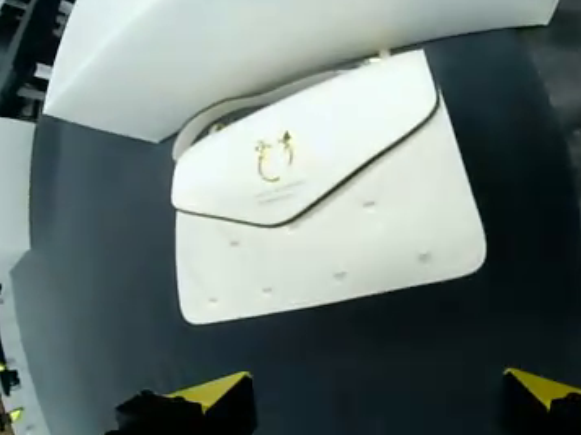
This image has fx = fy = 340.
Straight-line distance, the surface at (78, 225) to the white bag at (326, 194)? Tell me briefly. distance from the surface at (78, 225) to the white bag at (326, 194) is roughly 17.8 inches
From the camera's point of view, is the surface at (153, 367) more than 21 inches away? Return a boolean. False
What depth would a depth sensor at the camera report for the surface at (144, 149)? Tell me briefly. The depth of the surface at (144, 149) is 14.7 inches.
